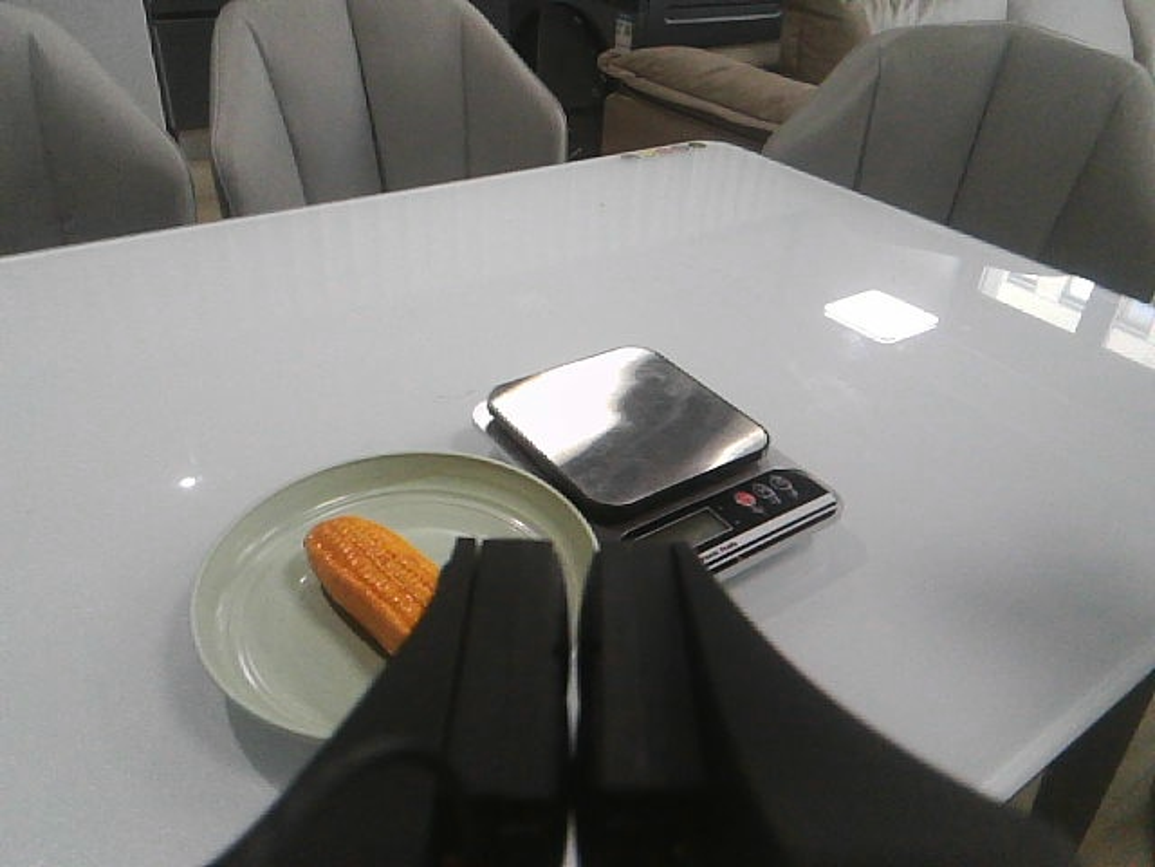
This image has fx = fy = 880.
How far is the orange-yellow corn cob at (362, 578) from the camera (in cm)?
41.1
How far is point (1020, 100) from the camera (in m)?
1.061
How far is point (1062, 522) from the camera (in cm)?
54.5
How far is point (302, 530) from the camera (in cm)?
48.1
